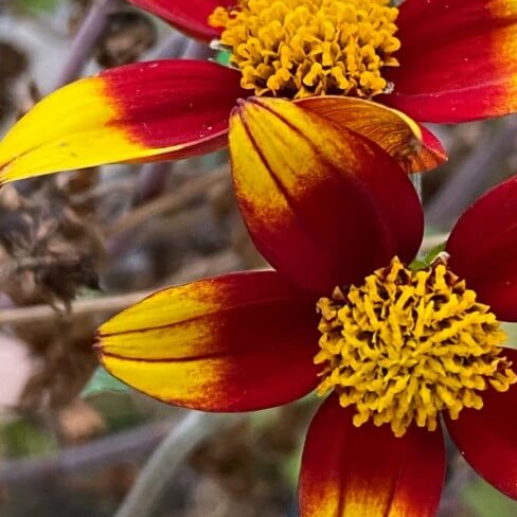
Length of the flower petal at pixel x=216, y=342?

1.4 centimetres.

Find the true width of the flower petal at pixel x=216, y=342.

0.8 centimetres.

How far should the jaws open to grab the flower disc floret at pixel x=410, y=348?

1.2 centimetres.

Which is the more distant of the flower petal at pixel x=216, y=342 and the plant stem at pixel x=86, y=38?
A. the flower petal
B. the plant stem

B.

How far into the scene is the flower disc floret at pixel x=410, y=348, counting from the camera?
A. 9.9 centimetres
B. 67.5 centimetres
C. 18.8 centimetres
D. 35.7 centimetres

A.

